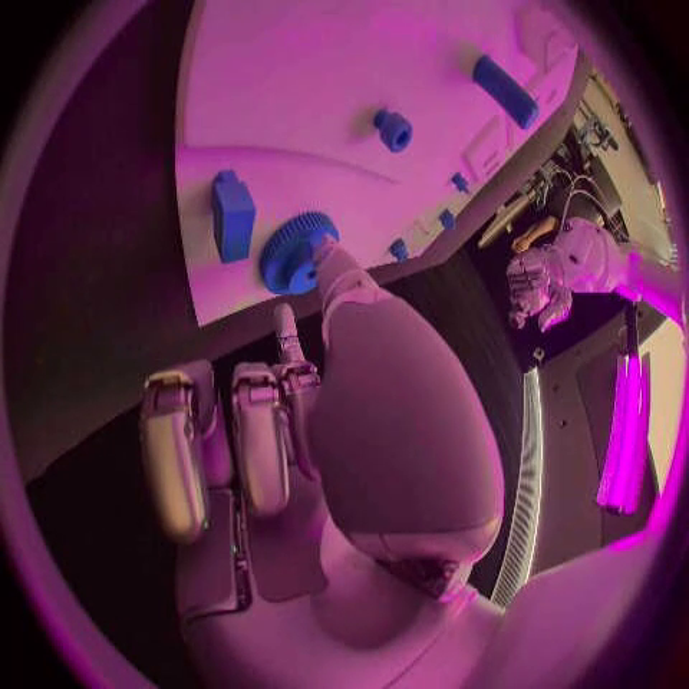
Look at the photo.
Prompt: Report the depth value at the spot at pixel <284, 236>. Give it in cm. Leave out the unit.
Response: 10.6

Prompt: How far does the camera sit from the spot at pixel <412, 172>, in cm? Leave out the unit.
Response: 12.5

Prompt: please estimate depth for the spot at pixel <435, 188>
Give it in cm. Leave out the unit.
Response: 16.9

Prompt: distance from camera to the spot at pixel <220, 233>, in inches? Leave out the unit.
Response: 2.4

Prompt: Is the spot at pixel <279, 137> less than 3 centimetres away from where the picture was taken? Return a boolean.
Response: false

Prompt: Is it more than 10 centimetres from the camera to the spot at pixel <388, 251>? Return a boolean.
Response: true

